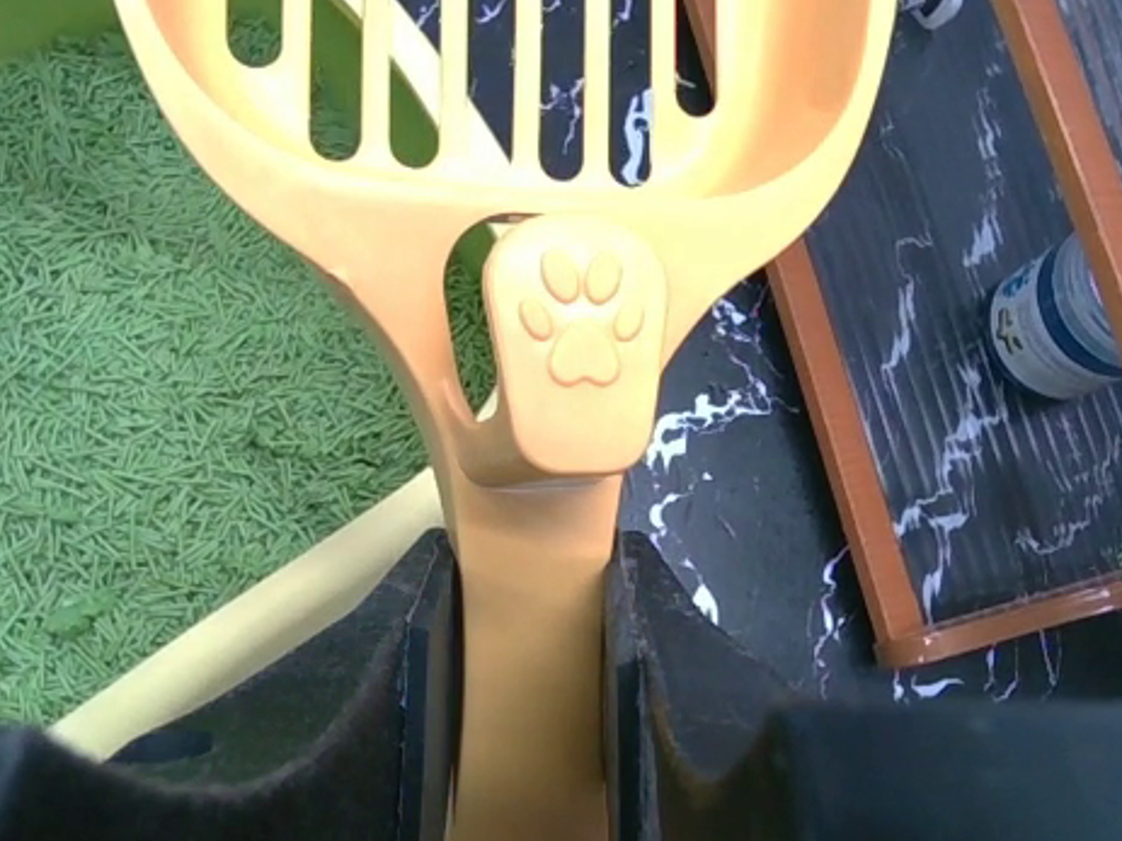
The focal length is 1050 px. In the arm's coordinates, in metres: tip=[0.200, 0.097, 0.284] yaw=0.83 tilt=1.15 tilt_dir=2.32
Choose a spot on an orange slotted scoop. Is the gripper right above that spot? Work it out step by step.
Orange slotted scoop: at (611, 262)
Where the gripper would land: (533, 554)
Error right in the picture ~ 0.002 m
Error up in the picture ~ 0.025 m
Picture right, in the arm's axes = (cos(yaw), sin(yaw)) = (cos(0.83), sin(0.83)) = (0.675, 0.738)
Picture up, in the arm's axes = (-sin(yaw), cos(yaw)) = (-0.738, 0.675)
Move = error right * picture right + error up * picture up = 0.002 * (0.675, 0.738) + 0.025 * (-0.738, 0.675) = (-0.017, 0.018) m
Target = tip + move = (0.200, 0.097) + (-0.017, 0.018) = (0.183, 0.115) m
Distance to move = sqrt((-0.017)**2 + 0.018**2) = 0.025 m
Lined up (within 0.02 m)? 0.025 >= 0.02, so no
